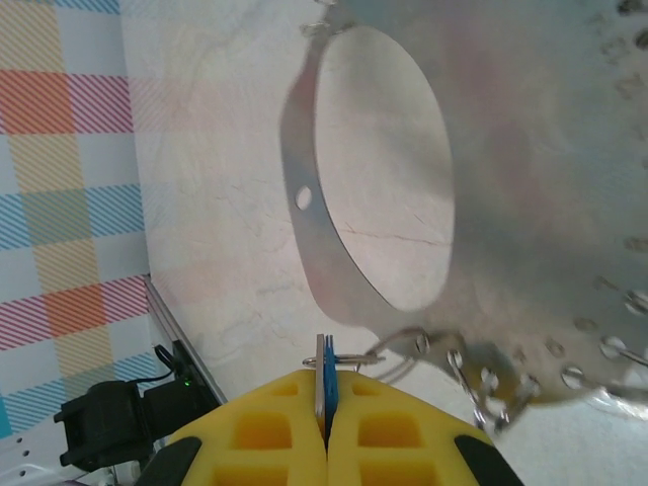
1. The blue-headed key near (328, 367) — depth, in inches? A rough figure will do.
Its depth is about 3 in.
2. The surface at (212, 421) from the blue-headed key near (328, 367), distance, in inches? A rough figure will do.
It's about 1 in.
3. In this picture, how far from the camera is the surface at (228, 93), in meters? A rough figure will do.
0.30 m from the camera.
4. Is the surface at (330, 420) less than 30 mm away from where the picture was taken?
no
